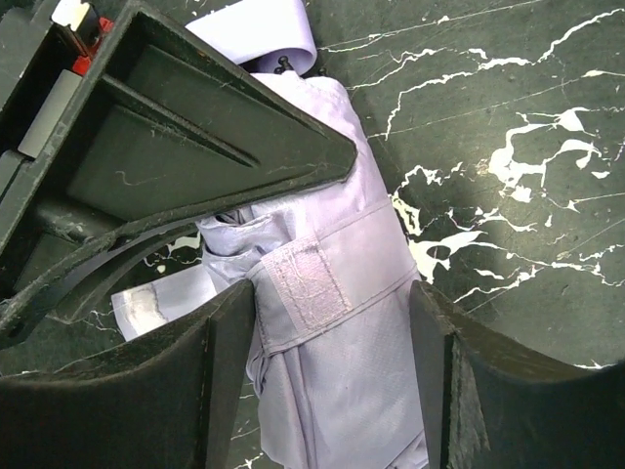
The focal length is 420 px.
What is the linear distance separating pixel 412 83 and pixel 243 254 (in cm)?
10.1

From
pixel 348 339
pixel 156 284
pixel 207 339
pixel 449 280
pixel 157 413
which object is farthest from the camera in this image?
pixel 156 284

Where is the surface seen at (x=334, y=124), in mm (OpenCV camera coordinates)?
(8, -38, 148)

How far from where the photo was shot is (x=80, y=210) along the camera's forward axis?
122mm

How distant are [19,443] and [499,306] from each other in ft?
0.55

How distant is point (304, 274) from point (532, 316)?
0.330ft

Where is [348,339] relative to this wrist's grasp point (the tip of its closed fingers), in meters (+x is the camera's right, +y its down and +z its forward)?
(0.006, 0.017, -0.003)

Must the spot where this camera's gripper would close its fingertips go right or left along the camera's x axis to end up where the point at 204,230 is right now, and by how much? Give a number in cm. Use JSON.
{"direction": "left", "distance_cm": 4.4}

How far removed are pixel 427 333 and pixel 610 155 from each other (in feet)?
0.38

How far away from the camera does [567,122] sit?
16.0 cm

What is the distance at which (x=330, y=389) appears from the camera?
0.15 metres

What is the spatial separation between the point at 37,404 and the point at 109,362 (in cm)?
3.2

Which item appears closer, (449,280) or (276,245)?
(276,245)

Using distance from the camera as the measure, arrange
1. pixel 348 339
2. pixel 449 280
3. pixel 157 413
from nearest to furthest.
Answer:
pixel 157 413
pixel 348 339
pixel 449 280

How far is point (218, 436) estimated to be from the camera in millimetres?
107

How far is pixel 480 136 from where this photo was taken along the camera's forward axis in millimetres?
170

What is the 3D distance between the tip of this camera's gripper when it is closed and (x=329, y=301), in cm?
0.5

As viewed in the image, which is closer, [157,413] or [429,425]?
[157,413]

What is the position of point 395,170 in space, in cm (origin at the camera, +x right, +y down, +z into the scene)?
(3.6, -2.8, 18.2)

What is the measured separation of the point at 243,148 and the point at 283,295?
50 millimetres

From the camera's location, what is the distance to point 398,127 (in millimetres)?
180

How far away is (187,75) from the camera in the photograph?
0.434ft

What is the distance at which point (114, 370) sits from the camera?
7.4 cm

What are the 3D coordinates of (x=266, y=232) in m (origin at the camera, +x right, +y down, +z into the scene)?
(-0.015, -0.001, 0.146)

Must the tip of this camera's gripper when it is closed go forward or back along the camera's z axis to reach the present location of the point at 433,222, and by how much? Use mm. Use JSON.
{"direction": "forward", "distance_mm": 30}

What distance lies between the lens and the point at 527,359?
0.240 ft

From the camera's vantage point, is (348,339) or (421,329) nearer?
(421,329)
